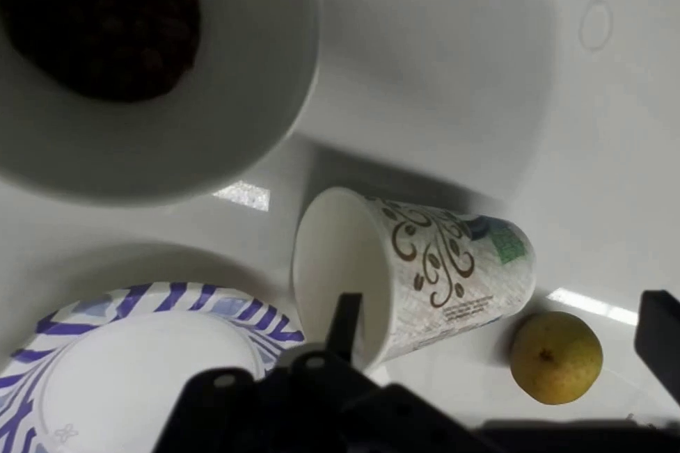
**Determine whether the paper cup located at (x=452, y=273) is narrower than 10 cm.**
Yes.

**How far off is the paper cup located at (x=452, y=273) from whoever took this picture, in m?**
It's about 0.235 m away.

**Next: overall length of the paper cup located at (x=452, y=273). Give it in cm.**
Approximately 12.8 cm.

